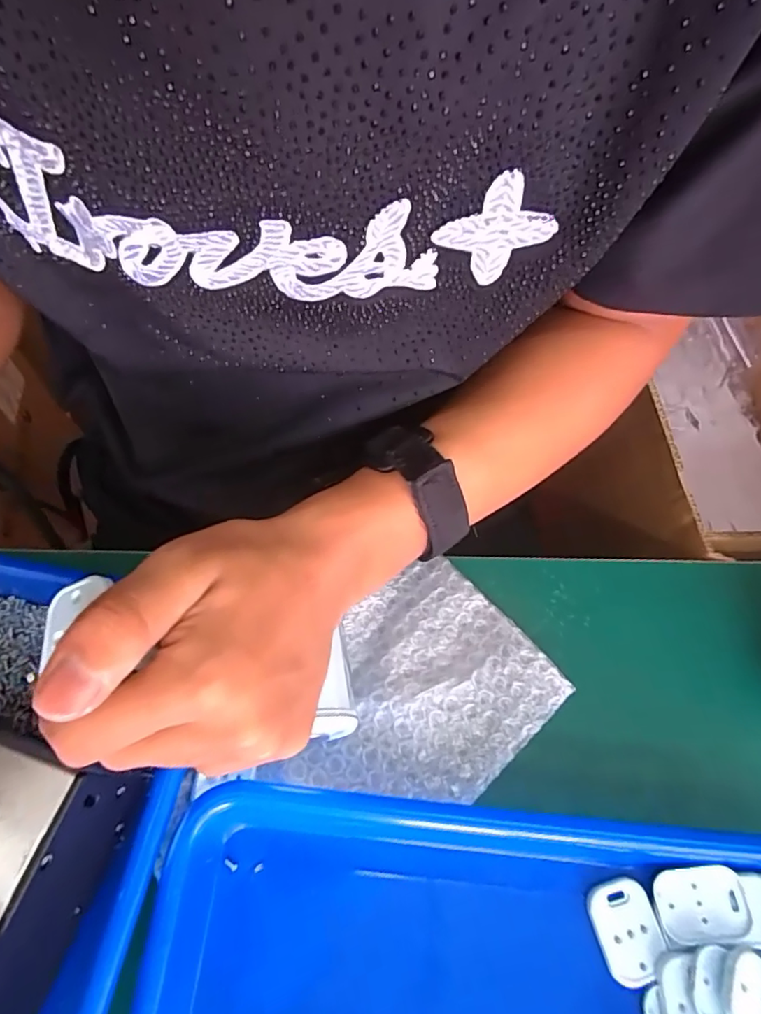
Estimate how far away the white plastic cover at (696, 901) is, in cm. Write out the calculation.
Edge pixels: (656, 908), (749, 908)
Physical span ~ 4.4 cm
Span in the image = 749 - 656 = 93 px
Focal length ~ 560 px
Depth = focal length * physical span / span in the image = 560 * 4.4 / 93 = 26.5 cm
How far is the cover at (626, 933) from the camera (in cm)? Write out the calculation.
Edge pixels: (609, 881), (647, 985)
Physical span ~ 5.2 cm
Span in the image = sqrt((647 - 609)**2 + (985 - 881)**2) = 111 px
Depth = focal length * physical span / span in the image = 560 * 5.2 / 111 = 26.2 cm
